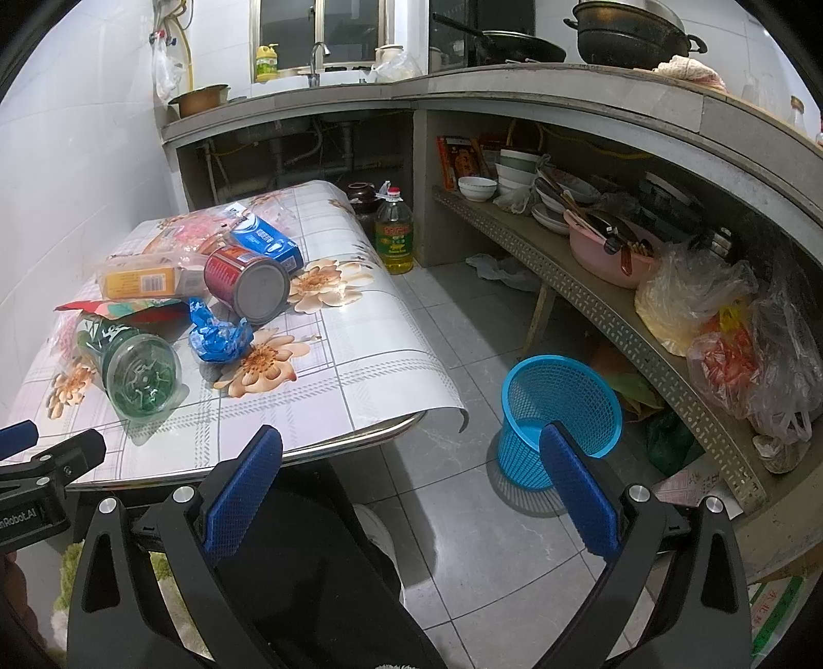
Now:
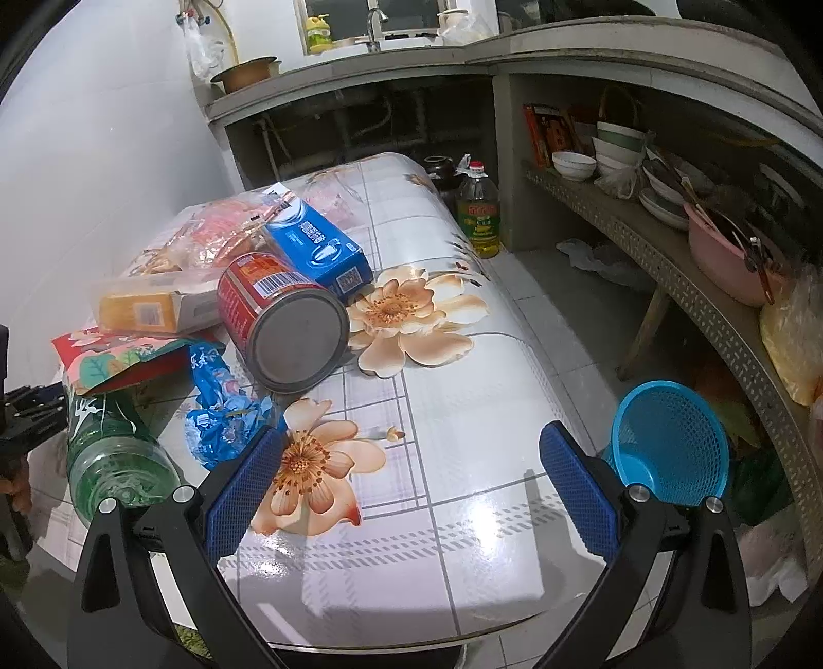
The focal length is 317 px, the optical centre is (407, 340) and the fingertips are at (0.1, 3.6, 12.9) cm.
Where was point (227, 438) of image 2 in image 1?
[221, 335]
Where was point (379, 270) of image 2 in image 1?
[307, 262]
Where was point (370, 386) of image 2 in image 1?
[301, 318]
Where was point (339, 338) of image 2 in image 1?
[283, 293]
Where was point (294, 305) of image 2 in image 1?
[260, 269]
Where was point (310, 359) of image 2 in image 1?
[266, 303]
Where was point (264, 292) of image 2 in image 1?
[244, 260]
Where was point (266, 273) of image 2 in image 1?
[242, 253]
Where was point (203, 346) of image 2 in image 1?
[198, 299]
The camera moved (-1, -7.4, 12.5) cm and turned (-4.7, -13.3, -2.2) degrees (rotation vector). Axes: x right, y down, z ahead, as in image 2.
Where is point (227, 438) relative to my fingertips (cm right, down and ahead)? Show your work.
In image 1: (221, 335)
Lens distortion: too large to triangulate
Depth by eye ≈ 12.6 cm
Right of the camera ≈ -8.5 cm
Down from the camera ≈ 4.6 cm
Offset = (right, down, depth) − fingertips = (-8.5, 4.6, 12.6) − (0.1, 3.6, 12.9) = (-8.6, 1.0, -0.3) cm
Would the fingertips close on that exact spot? no
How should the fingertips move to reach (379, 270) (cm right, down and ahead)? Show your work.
In image 1: (307, 262)
Lens distortion: too large to triangulate
Depth by eye ≈ 26.2 cm
Right of the camera = (x − centre x) × depth ÷ focal length = (379 − 407) × 26.2 ÷ 317 = -2.3 cm
Down from the camera = (y − centre y) × depth ÷ focal length = (270 − 340) × 26.2 ÷ 317 = -5.8 cm
Offset = (right, down, depth) − fingertips = (-2.3, -5.8, 26.2) − (0.1, 3.6, 12.9) = (-2.4, -9.4, 13.3) cm
Would the fingertips close on that exact spot? no
